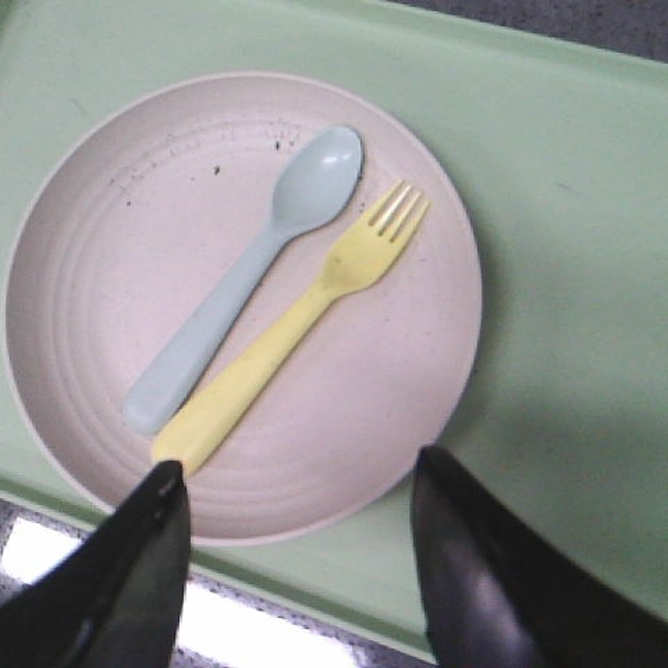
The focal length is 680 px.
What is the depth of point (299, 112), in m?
0.312
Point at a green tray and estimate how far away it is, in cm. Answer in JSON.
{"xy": [596, 163], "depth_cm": 30.5}
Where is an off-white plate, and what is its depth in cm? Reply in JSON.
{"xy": [141, 219], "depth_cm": 31.8}
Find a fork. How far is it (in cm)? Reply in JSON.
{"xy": [373, 242], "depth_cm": 29.8}
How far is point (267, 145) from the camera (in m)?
0.318
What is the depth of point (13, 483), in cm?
29.6
